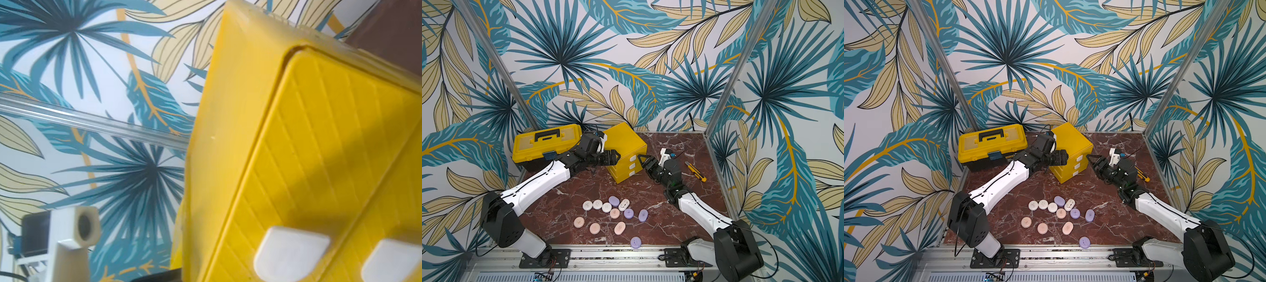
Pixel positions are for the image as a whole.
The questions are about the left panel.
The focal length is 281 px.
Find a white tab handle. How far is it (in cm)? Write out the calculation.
Position in the image: (289, 256)
Opposite edges: (257, 251), (318, 263)
Apparent size = sqrt((318 - 257)^2 + (263 - 251)^2) = 62 px
Physical size: about 3.4 cm
Distance = focal length * physical size / apparent size = 281 * 3.4 / 62 = 15.4 cm
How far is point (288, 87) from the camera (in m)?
0.110
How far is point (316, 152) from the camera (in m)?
0.127
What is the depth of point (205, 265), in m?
0.161
